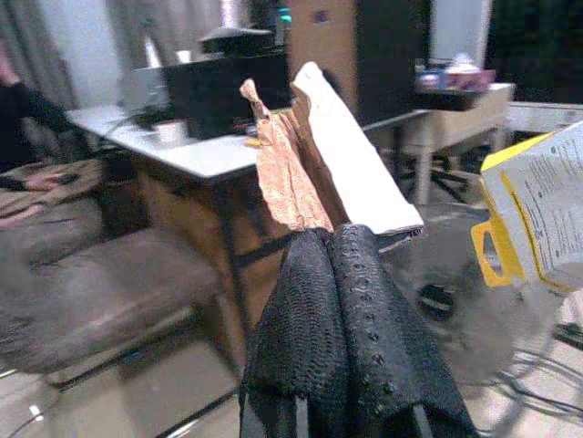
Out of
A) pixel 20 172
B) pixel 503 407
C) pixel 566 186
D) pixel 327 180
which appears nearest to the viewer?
pixel 327 180

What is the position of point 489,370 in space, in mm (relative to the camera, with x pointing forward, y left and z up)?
(857, -453, -348)

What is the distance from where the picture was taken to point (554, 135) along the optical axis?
0.242m

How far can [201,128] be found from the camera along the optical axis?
93.6cm

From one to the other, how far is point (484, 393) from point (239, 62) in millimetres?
1101

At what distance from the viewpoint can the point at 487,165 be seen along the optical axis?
0.850ft

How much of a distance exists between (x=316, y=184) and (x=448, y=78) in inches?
43.41

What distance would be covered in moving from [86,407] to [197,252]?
0.582m

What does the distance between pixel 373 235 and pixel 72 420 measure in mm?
1266

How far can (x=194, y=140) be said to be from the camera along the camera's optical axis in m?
0.936

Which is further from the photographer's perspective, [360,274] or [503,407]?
[503,407]

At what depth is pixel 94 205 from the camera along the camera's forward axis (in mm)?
1335

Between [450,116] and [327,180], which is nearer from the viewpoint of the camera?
[327,180]

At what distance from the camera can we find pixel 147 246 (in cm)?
101.0

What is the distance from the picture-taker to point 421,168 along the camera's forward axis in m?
1.135

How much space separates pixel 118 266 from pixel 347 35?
782 mm

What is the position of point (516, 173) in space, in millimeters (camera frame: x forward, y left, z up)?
(250, -151, 32)

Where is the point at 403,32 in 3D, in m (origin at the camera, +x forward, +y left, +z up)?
(0.897, -0.264, 0.460)

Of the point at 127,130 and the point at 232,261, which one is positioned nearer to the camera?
the point at 232,261

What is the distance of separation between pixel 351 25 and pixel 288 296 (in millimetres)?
864

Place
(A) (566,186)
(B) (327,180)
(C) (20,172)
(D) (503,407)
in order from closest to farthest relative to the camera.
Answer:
(B) (327,180)
(A) (566,186)
(D) (503,407)
(C) (20,172)

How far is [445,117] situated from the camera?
109.4 cm

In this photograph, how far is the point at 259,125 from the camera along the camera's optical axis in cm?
15.1
